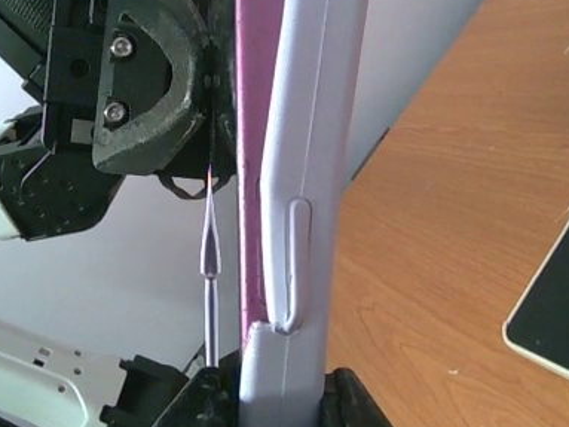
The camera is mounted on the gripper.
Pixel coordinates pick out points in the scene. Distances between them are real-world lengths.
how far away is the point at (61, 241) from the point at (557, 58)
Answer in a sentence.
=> The distance from the point at (557, 58) to the point at (61, 241) is 600mm.
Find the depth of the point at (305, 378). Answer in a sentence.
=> As far as I can tell, the point at (305, 378) is 83mm from the camera.
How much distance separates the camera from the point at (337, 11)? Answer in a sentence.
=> The depth of the point at (337, 11) is 80mm.
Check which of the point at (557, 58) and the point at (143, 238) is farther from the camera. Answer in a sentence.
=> Ranking the point at (557, 58) and the point at (143, 238) by depth, the farther comes out as the point at (143, 238).
